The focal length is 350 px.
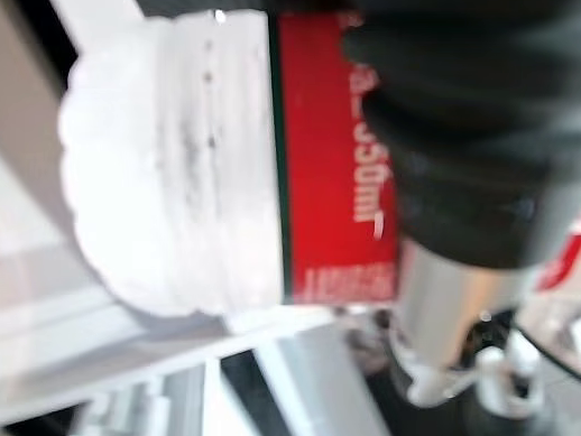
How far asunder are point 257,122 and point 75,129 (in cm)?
3.5

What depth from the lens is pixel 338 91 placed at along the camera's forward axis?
6.4 centimetres

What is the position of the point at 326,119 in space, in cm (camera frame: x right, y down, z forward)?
(0.7, -1.8, 6.4)

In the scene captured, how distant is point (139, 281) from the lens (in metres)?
0.079

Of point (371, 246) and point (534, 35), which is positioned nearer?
point (534, 35)

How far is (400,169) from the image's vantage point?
6.1cm

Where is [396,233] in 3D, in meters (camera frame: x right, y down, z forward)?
(0.022, 0.003, 0.072)

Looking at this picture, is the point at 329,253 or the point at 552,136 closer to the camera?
the point at 552,136

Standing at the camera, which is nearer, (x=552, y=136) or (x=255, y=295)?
(x=552, y=136)

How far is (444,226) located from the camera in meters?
0.061

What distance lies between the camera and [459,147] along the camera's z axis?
5.1cm

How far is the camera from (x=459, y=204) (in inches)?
2.26

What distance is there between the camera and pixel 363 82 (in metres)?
0.063

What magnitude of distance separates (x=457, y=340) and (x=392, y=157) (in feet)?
0.154

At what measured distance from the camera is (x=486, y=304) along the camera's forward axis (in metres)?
0.069

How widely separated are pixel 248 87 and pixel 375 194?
0.101ft
